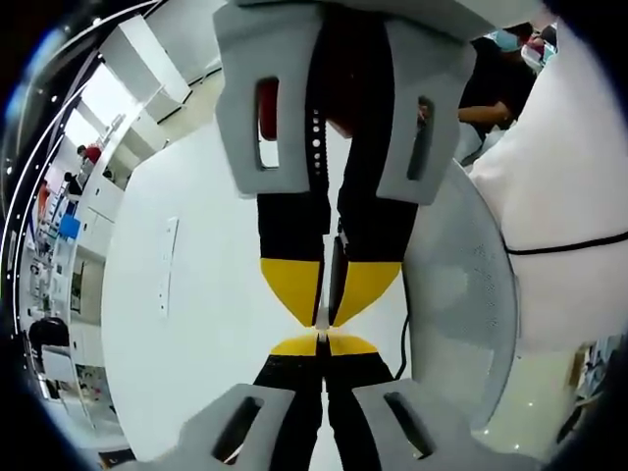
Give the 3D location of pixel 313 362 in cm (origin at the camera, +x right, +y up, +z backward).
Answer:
(-0.3, -5.2, -7.5)

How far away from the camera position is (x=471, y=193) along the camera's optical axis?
0.782 ft

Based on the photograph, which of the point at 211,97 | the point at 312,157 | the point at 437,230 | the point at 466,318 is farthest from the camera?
the point at 211,97

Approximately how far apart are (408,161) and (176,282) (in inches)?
22.80

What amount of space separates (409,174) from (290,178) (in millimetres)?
40

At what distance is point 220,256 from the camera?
1.450ft

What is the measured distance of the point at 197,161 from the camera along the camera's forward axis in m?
0.60

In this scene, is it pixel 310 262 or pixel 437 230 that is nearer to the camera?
pixel 310 262

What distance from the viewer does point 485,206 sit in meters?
0.22

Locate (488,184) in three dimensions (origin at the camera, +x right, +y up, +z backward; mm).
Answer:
(229, 70, -211)

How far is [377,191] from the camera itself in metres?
0.07

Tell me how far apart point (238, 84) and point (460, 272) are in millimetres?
342

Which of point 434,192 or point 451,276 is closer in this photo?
point 434,192

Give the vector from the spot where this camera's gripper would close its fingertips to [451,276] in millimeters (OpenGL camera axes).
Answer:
(214, -14, -160)

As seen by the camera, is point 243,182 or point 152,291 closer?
point 243,182

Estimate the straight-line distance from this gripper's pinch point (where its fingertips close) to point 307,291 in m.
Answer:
0.05

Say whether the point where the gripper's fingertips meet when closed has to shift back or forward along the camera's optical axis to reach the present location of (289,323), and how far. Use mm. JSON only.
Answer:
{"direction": "forward", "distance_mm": 236}

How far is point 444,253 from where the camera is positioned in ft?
0.97

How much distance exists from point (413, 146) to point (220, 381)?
1.663 ft

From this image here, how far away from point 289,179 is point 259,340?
1.259 ft

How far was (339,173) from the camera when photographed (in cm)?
45.6

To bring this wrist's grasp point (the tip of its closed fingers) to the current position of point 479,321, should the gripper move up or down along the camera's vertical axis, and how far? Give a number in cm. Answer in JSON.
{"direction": "down", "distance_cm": 7.4}

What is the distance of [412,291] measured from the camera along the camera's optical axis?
1.168 feet

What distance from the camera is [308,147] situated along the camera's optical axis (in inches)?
2.35

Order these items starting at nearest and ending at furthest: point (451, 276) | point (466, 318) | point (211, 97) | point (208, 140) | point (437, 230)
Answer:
point (466, 318) < point (451, 276) < point (437, 230) < point (208, 140) < point (211, 97)

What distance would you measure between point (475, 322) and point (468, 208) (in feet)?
0.56

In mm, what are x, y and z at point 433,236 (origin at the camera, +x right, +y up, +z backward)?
(191, -1, -319)
